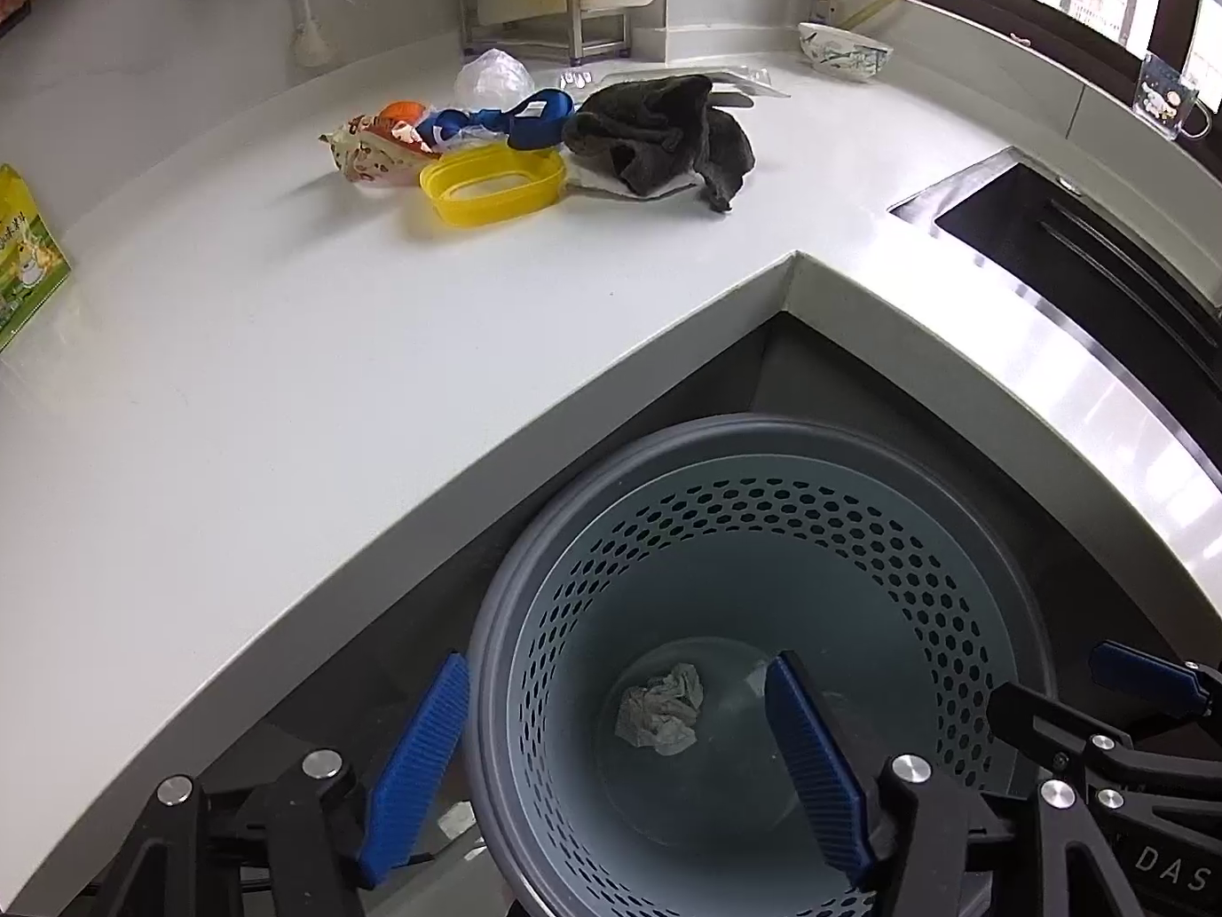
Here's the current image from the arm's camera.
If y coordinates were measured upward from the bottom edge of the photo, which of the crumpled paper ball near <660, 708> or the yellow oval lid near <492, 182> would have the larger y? the yellow oval lid
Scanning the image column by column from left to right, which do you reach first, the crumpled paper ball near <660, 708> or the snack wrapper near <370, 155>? the snack wrapper
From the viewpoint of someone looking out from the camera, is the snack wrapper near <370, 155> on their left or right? left
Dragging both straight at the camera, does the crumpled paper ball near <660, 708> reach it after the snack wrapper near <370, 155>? yes
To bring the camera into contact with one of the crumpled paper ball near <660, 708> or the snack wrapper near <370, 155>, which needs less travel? the snack wrapper
